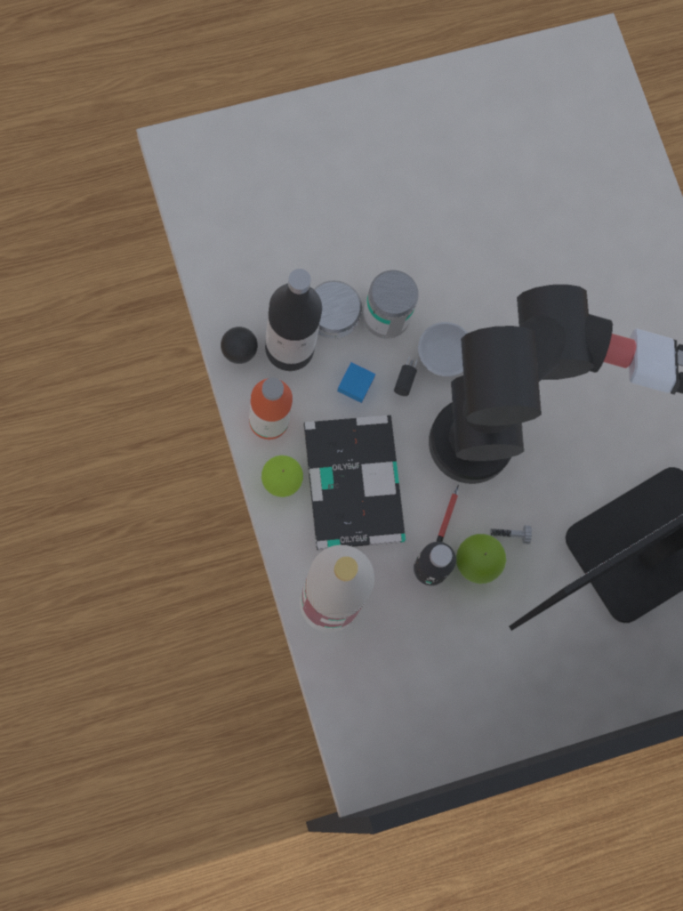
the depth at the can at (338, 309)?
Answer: 2.32 m
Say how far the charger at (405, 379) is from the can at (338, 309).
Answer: 0.15 m
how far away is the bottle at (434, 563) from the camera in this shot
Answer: 2.17 m
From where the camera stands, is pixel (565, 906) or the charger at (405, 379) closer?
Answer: The charger at (405, 379)
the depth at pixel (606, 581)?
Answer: 2.28 m
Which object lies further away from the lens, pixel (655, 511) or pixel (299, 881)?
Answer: Pixel (299, 881)
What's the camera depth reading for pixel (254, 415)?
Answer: 2.21 m
